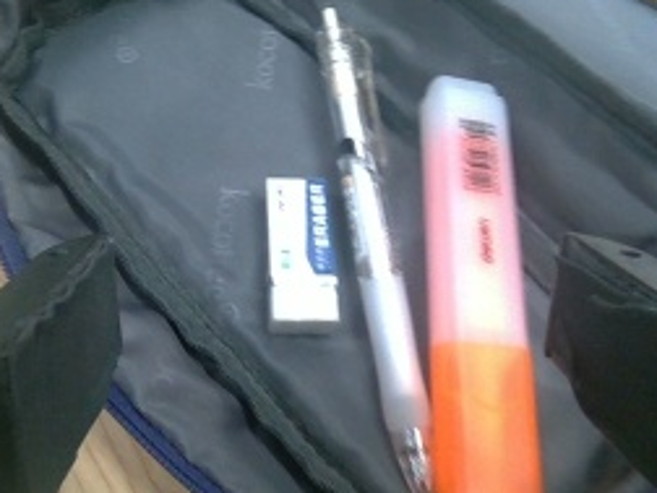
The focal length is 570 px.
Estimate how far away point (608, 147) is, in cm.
16.2
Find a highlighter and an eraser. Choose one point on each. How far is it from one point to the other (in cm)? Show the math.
Highlighter: pixel (478, 298), depth ≈ 14.3 cm
Eraser: pixel (301, 256), depth ≈ 15.6 cm
Offset in the image plane ≈ 4.6 cm
Depth offset = 15.6 − 14.3 = 1.3 cm
Distance = √(offset in the image plane² + depth offset²) = √(4.6² + 1.3²) = 4.8 cm
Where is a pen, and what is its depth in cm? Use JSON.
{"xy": [371, 225], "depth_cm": 15.9}
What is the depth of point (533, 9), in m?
0.17
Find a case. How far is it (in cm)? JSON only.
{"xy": [123, 87], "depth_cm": 17.9}
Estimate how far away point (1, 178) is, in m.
0.14
